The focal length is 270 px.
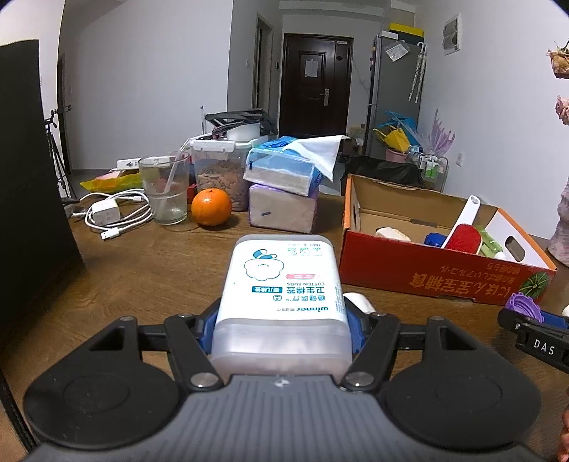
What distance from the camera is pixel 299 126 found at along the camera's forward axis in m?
4.490

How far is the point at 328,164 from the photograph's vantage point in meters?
0.416

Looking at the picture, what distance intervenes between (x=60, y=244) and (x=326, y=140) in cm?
42.6

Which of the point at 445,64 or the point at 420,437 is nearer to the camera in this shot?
the point at 420,437

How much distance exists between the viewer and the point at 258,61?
124.71 inches

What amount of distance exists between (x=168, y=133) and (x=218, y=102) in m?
0.691

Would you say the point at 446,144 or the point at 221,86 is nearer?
the point at 446,144

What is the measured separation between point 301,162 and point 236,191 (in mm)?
140

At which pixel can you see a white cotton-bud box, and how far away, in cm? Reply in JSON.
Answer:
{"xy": [281, 295], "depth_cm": 10.7}

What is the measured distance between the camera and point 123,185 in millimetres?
497

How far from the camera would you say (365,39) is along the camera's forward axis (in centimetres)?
345.4

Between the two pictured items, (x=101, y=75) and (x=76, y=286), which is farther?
(x=101, y=75)

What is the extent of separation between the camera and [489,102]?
3.509 feet

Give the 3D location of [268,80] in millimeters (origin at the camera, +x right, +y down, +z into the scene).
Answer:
(-229, -2393, 3570)

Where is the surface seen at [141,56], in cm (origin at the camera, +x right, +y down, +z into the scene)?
(-161.9, -206.6, 219.7)

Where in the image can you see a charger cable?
(111, 212)

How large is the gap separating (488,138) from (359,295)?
158.7 centimetres

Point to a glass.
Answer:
[165,189]

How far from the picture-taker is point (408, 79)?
7.598 feet

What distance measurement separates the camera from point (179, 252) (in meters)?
0.352

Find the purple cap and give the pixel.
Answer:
[522, 302]
